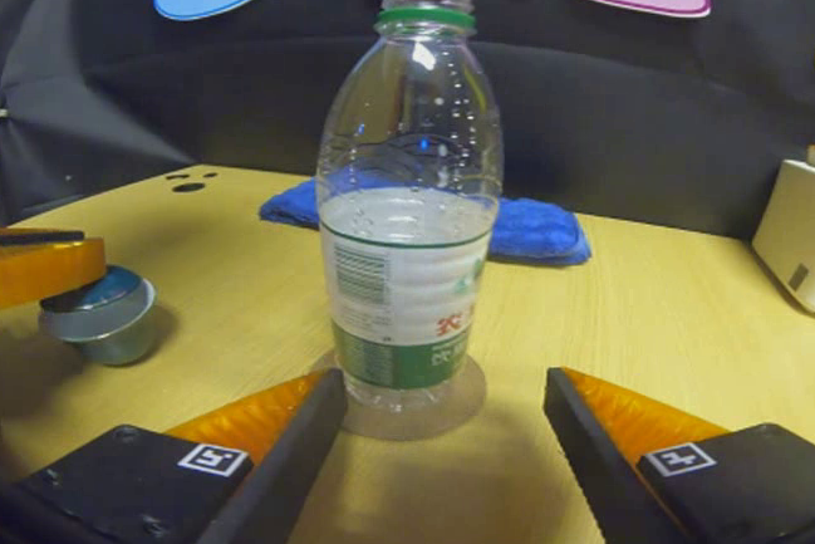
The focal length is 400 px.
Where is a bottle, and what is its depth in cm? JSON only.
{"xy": [408, 166], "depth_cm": 12.6}
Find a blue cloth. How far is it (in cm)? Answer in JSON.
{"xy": [536, 235], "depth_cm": 38.9}
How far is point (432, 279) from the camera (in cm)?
14.2
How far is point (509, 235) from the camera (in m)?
0.391
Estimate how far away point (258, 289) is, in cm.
30.6
